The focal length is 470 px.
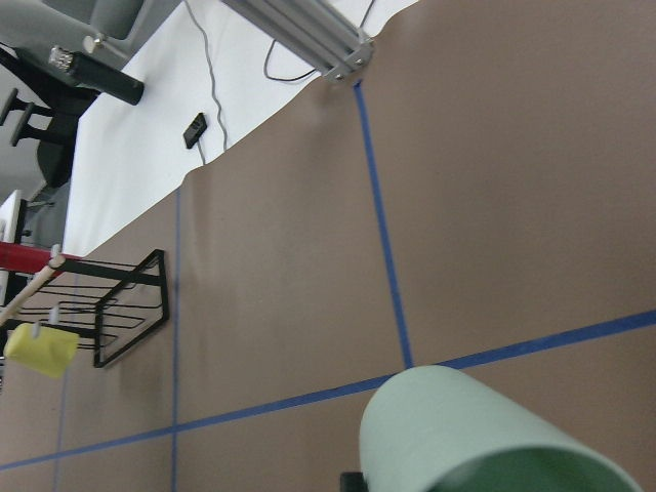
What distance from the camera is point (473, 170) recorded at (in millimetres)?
455

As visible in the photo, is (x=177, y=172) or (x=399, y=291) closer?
(x=399, y=291)

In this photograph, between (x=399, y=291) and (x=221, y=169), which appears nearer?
(x=399, y=291)

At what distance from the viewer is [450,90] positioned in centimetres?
49.2

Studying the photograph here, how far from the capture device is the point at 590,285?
0.367 metres

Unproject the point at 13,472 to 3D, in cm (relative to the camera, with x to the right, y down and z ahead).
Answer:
(-69.1, 50.1, 103.2)

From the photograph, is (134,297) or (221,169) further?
(134,297)

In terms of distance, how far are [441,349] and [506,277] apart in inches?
3.50

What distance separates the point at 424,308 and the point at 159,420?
0.477 meters

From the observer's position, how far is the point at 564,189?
39.6 centimetres

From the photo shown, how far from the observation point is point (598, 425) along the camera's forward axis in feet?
1.128

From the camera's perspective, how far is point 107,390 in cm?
84.1

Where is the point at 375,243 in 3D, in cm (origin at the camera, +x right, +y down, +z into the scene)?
(5.2, -0.1, 51.4)

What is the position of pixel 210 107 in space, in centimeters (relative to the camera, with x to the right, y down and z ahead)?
(-25.7, -30.0, 103.4)

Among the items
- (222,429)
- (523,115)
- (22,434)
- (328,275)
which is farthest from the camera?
(22,434)

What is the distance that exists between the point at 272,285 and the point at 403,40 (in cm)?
33.8

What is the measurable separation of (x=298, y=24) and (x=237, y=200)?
0.901 feet

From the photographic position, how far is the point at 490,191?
0.439 m

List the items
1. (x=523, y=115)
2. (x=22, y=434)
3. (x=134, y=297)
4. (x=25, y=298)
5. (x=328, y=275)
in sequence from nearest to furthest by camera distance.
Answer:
(x=523, y=115)
(x=328, y=275)
(x=25, y=298)
(x=134, y=297)
(x=22, y=434)

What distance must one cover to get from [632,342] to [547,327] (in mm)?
59

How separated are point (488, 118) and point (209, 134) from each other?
695 millimetres

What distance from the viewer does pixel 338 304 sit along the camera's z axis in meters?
0.531

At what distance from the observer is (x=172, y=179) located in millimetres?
1071
